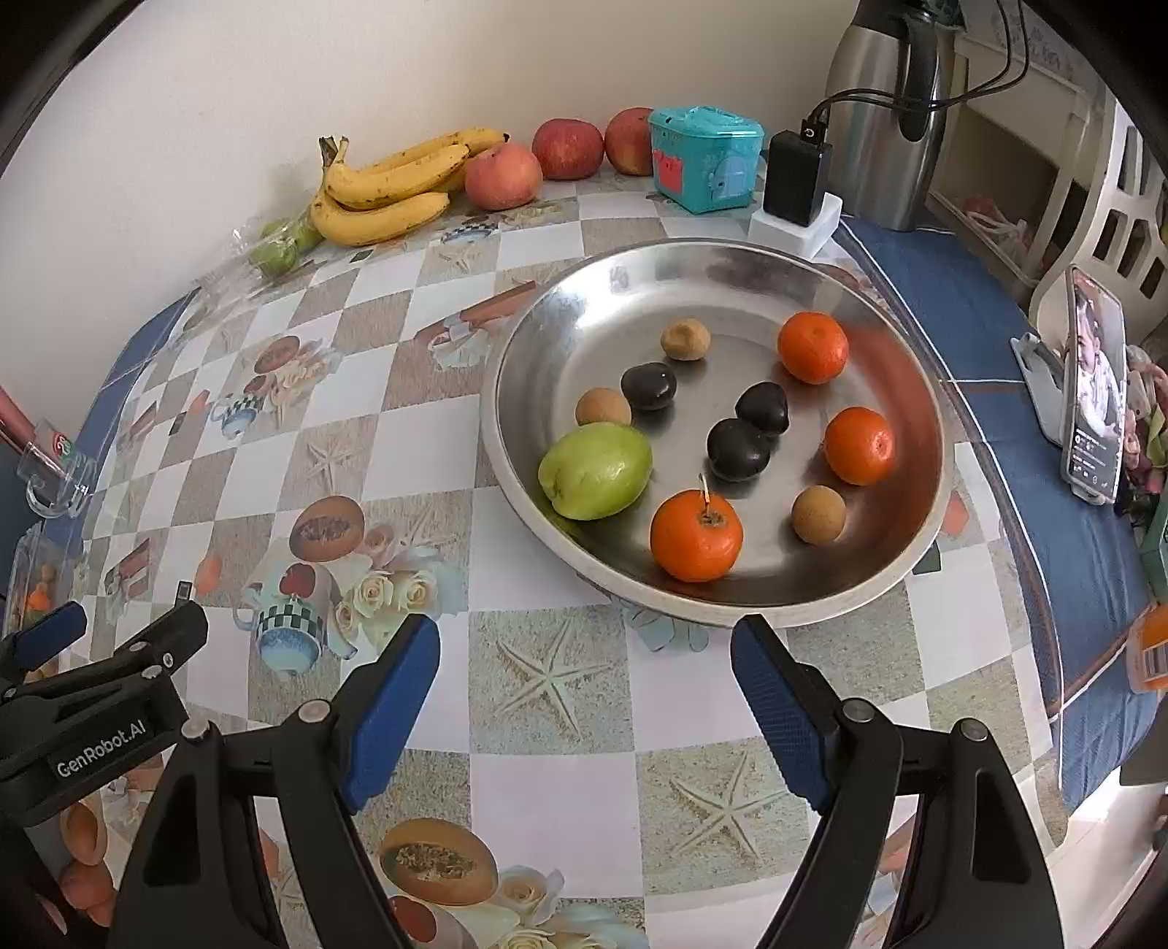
Quick check: width of the green fruit @ (593, 472)? Give it in centimeters. A rough figure will do. Answer: Approximately 5 cm.
Identify the one closer to the camera: the teal plastic box @ (707, 150) or the green fruit @ (593, 472). Answer: The green fruit.
Report the point-to-point distance between the teal plastic box @ (707, 150) and the round metal tray @ (598, 321). Give it in centimeters. A rough figure will do. Answer: Approximately 19 cm.
If I'm looking through this camera, how far away is the round metal tray? Give it in centimeters. A rough figure will do. Answer: Approximately 25 cm.
